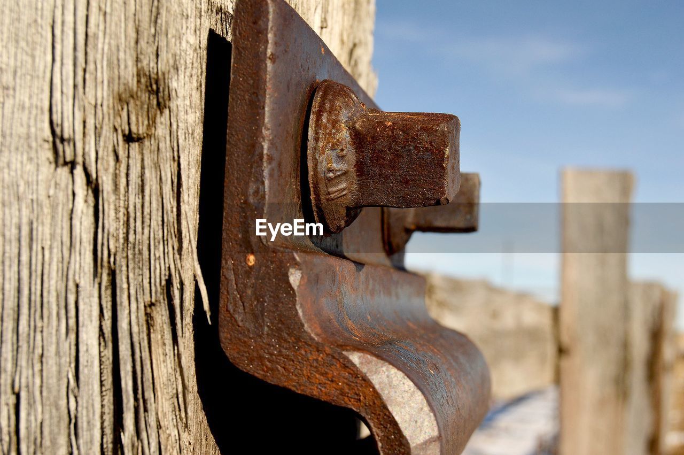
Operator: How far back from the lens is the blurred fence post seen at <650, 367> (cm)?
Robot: 341.5 cm or so.
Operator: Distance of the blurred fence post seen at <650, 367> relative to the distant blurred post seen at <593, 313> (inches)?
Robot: The distance is about 16.5 in.
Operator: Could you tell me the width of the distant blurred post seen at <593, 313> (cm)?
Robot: Probably around 23.0 cm.
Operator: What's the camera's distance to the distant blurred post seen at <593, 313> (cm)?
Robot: 316.9 cm, roughly.
